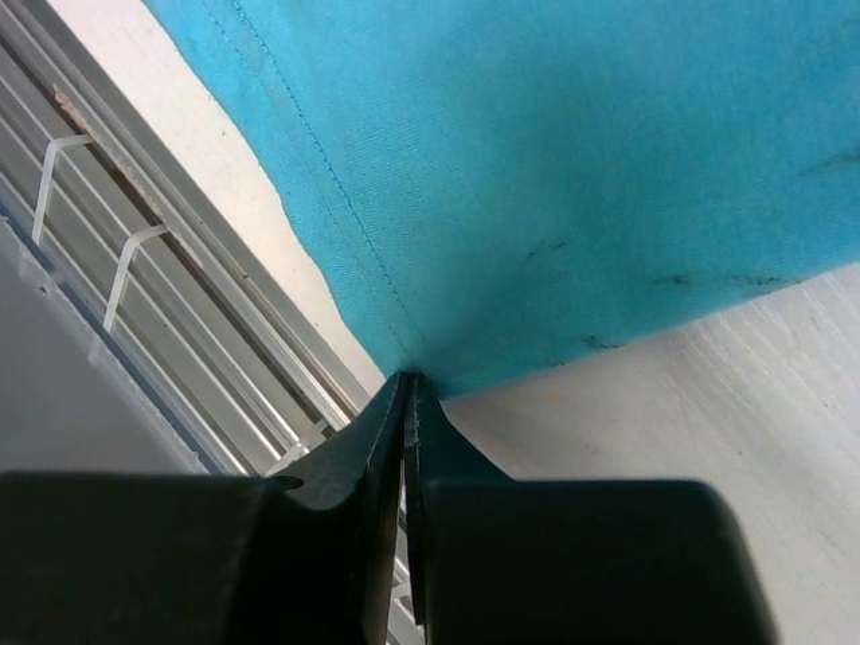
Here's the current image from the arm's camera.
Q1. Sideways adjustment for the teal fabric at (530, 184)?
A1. Probably 1.1in right.

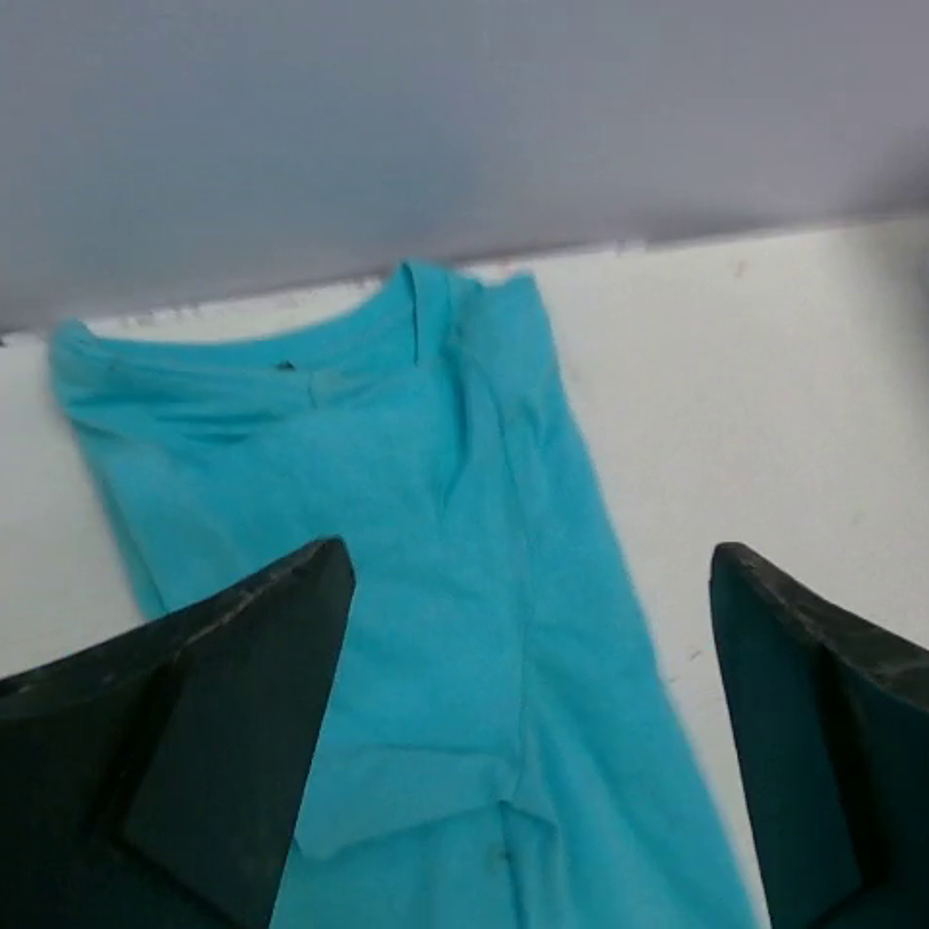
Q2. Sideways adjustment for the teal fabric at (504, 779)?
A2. Probably 0.5in left.

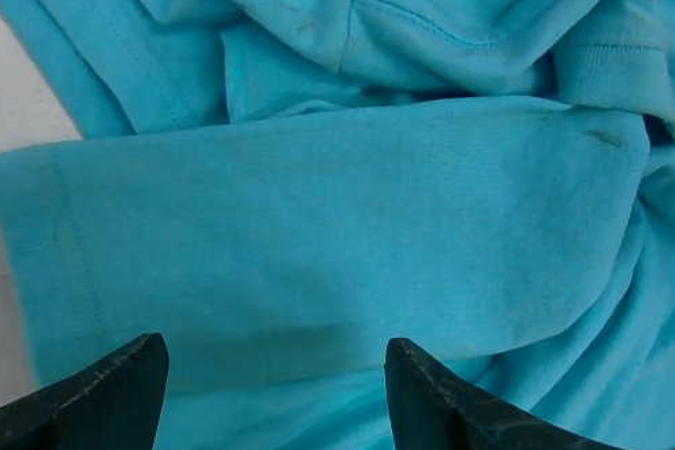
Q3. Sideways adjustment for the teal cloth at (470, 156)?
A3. Probably 2.3in right.

